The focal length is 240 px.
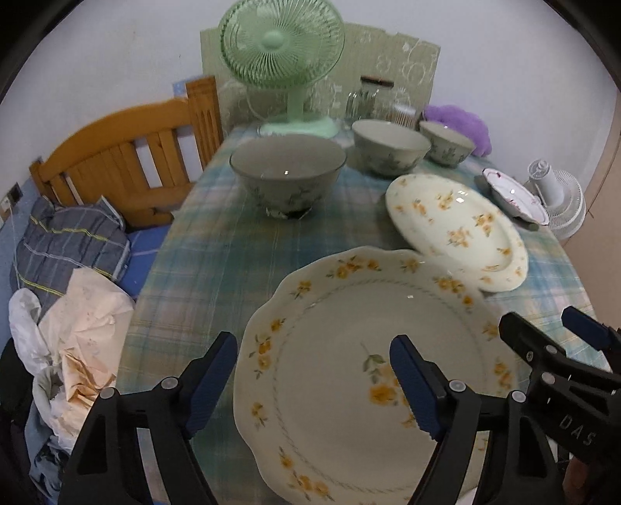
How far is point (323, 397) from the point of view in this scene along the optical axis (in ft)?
0.493

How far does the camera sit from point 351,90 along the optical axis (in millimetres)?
469

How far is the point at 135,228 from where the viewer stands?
74.4 cm

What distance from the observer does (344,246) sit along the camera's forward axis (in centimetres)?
24.8

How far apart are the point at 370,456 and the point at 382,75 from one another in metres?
0.699

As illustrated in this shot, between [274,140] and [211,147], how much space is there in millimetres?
388

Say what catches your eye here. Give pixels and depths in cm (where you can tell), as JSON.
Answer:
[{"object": "green fan", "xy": [281, 42]}, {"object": "round yellow-flowered plate", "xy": [458, 229], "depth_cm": 27.2}, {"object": "large scalloped plate", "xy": [342, 349], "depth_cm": 17.2}, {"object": "small red-flowered plate", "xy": [512, 190]}]

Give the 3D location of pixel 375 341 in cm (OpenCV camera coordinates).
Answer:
(4.9, 5.6, 17.8)

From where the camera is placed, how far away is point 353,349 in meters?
0.173

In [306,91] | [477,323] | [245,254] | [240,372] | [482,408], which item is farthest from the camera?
[306,91]

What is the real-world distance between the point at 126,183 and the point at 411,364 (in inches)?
35.52

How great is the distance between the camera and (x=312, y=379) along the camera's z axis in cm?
15.7

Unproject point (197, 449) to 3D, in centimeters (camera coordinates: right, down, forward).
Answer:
(-8.4, 13.0, 12.2)

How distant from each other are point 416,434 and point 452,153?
0.446 metres

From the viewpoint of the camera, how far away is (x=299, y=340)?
170mm

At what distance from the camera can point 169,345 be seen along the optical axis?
6.72 inches

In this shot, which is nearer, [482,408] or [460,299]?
[482,408]

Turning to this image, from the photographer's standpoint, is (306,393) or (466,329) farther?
(466,329)
